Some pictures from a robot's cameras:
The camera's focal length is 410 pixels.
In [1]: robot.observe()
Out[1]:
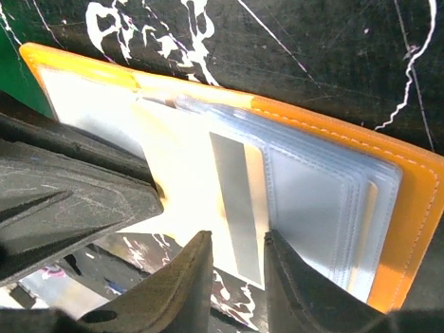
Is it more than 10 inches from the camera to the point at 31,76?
Nope

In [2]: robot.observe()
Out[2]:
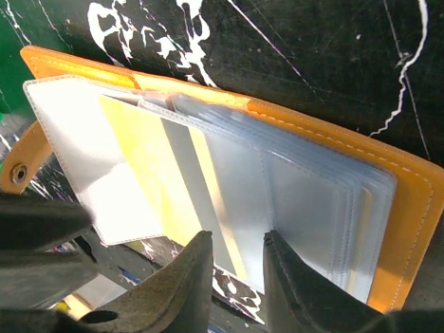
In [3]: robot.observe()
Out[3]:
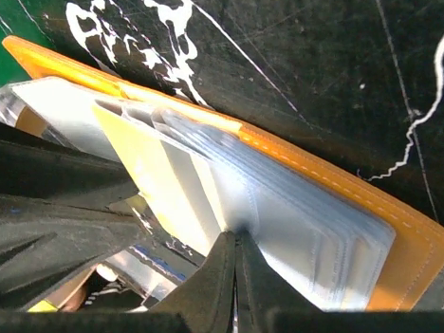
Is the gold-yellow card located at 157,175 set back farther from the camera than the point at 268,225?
Yep

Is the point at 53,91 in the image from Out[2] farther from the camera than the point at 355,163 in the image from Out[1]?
Yep

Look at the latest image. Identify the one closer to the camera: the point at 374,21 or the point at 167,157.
The point at 374,21

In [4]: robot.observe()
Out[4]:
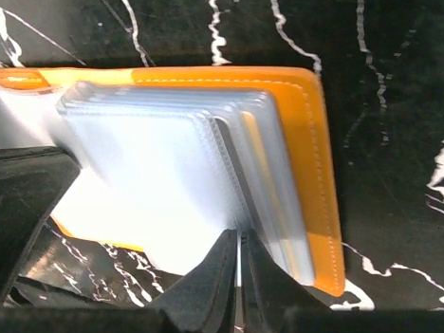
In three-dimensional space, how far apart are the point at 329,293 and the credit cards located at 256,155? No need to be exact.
3 inches

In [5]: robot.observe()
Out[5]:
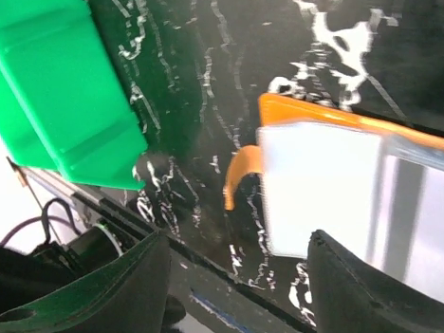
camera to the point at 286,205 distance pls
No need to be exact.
10 inches

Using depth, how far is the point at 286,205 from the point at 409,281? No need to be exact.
3 inches

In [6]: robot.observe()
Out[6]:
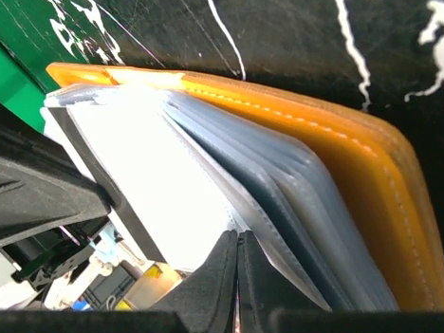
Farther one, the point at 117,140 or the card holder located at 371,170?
The point at 117,140

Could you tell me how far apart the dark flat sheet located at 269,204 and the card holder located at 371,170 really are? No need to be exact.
1 inch

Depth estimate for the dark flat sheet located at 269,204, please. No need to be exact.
3 inches

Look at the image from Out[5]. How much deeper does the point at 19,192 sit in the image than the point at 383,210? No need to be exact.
23 inches

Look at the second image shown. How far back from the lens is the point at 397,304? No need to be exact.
5 inches

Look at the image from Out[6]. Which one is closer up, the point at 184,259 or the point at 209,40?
The point at 209,40

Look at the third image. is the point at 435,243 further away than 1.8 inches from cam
Yep

